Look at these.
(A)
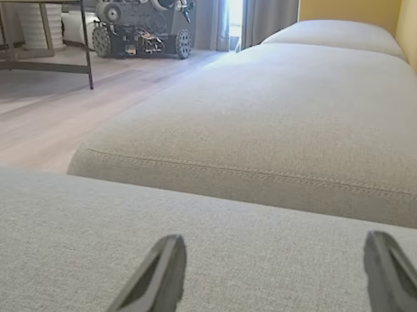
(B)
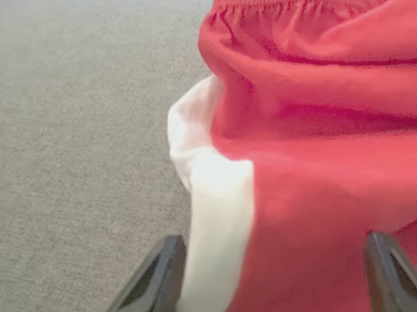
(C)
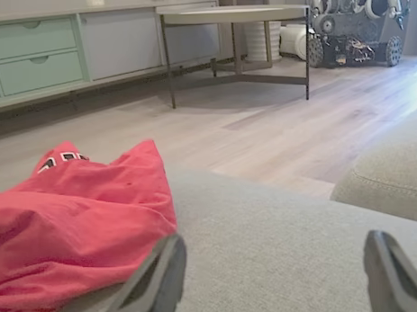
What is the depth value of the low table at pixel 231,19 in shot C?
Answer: The low table at pixel 231,19 in shot C has a depth from the camera of 216.9 centimetres.
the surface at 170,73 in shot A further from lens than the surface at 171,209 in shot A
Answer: Yes
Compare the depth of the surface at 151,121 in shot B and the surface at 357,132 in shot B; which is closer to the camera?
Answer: In the comparison between the surface at 151,121 in shot B and the surface at 357,132 in shot B, the closer to the camera is the surface at 357,132 in shot B.
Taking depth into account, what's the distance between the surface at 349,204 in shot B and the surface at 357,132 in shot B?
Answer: The straight-line distance between the surface at 349,204 in shot B and the surface at 357,132 in shot B is 5.5 centimetres.
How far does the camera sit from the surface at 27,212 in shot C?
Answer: Seen from the camera, the surface at 27,212 in shot C lies at a depth of 30.7 centimetres.
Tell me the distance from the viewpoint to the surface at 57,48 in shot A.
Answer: The surface at 57,48 in shot A lies at roughly 350.6 centimetres from the camera.
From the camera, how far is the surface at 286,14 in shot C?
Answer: The distance between the lens and the surface at 286,14 in shot C is 222.7 centimetres.
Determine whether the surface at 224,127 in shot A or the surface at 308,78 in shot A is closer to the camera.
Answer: Depth-wise, of the surface at 224,127 in shot A and the surface at 308,78 in shot A, the nearer is the surface at 224,127 in shot A.
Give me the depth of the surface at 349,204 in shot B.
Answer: The depth of the surface at 349,204 in shot B is 10.9 centimetres.
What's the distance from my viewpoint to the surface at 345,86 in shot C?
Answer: The surface at 345,86 in shot C appears at a camera distance of 263.2 centimetres.
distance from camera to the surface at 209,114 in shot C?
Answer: The surface at 209,114 in shot C lies at roughly 224.8 centimetres from the camera.
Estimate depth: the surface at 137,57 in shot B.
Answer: From the lens, the surface at 137,57 in shot B is about 28.2 centimetres away.
